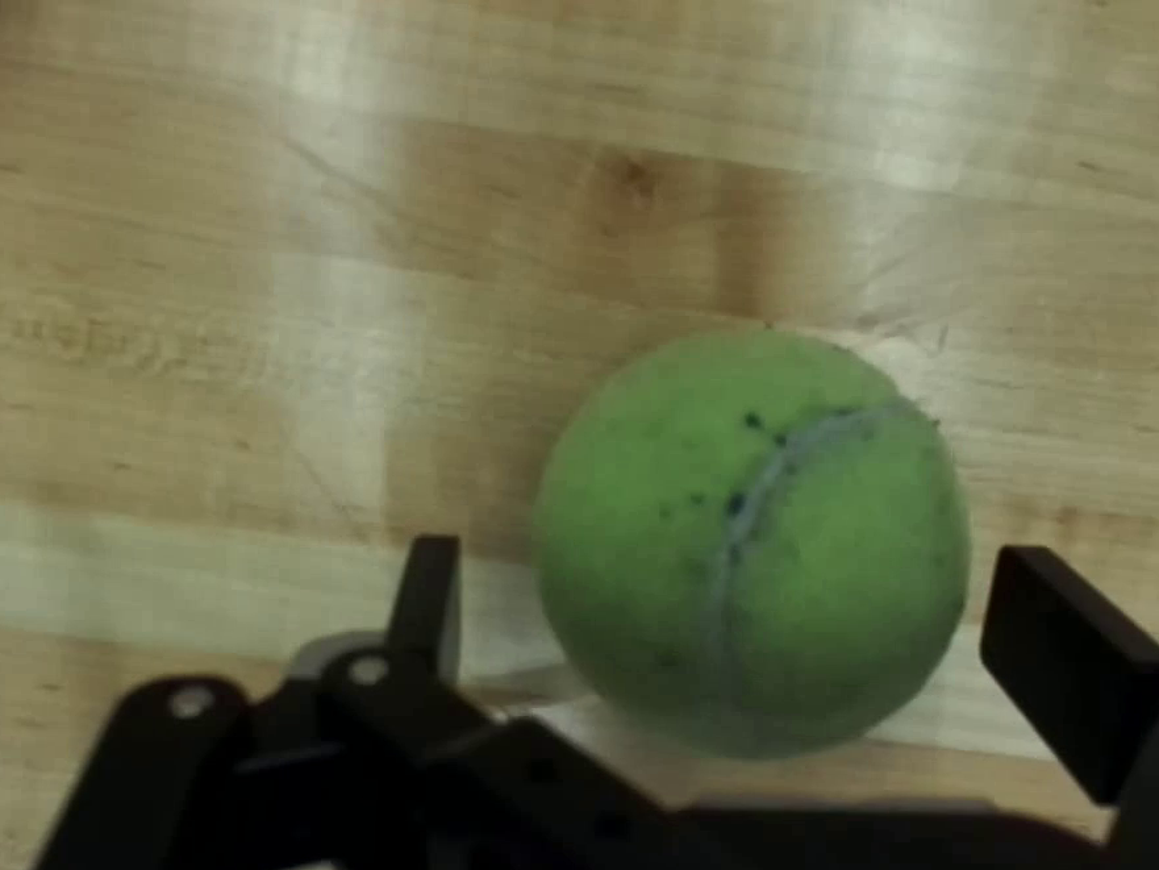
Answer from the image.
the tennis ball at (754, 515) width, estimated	6.3 centimetres
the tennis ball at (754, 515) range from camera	13.0 centimetres
